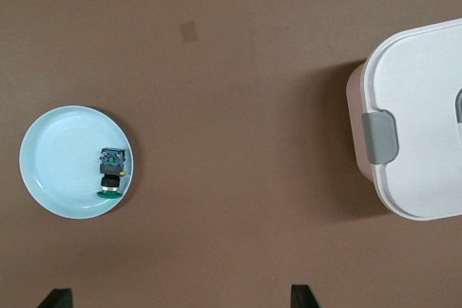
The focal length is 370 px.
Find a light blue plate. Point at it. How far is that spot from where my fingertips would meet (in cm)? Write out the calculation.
Where the fingertips would meet: pixel (184, 292), depth ≈ 16.4 cm
Light blue plate: pixel (64, 142), depth ≈ 59.8 cm
Ahead = object depth − fingertip depth = 59.8 − 16.4 = 43.4 cm
Right of the fingertips ≈ -22.3 cm
Down from the fingertips ≈ -8.0 cm
Straight-line distance = √(ahead² + right² + down²) = √(43.4² + (-22.3)² + (-8.0)²) = 49.4 cm
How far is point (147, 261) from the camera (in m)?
0.625
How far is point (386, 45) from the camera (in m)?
0.436
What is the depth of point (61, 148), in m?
0.599
